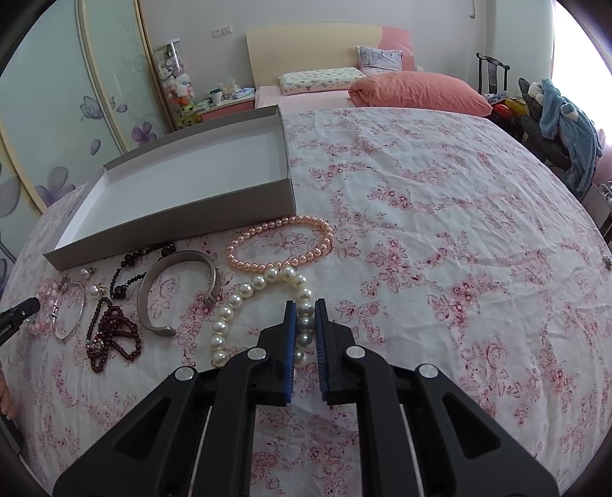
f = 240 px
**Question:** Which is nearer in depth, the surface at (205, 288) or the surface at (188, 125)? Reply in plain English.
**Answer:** Going with the surface at (205, 288).

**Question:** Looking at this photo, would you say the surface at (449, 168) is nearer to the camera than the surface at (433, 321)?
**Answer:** No

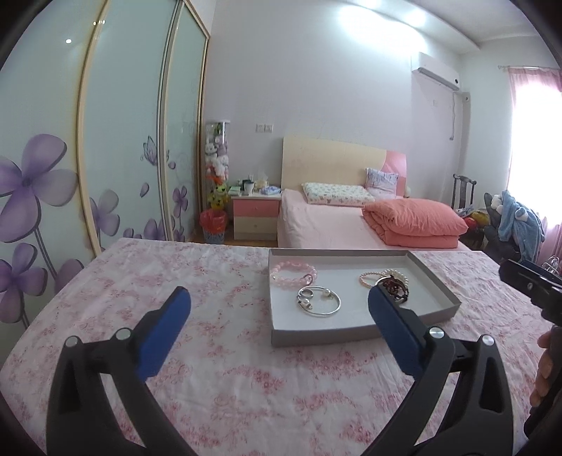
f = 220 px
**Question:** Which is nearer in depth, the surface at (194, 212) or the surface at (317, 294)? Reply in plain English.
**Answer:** Going with the surface at (317, 294).

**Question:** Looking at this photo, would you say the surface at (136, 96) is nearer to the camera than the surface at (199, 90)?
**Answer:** Yes

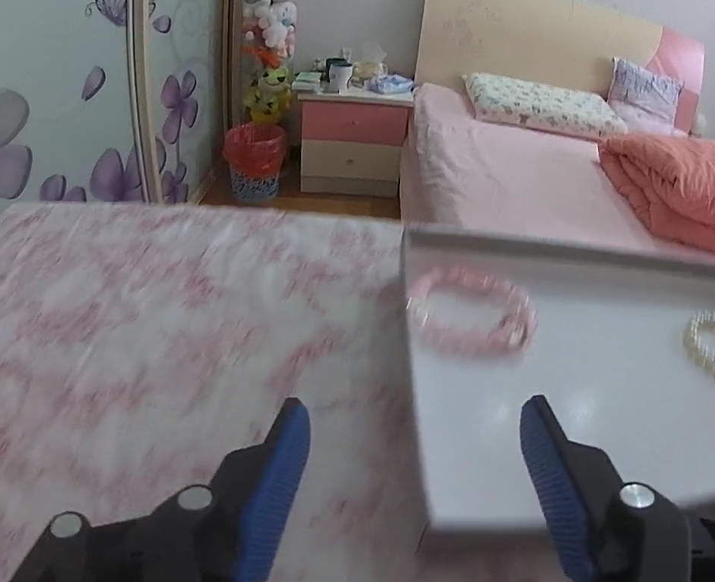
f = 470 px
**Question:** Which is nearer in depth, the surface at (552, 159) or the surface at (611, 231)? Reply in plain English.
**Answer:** Going with the surface at (611, 231).

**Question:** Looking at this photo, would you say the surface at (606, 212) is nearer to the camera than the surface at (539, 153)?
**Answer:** Yes

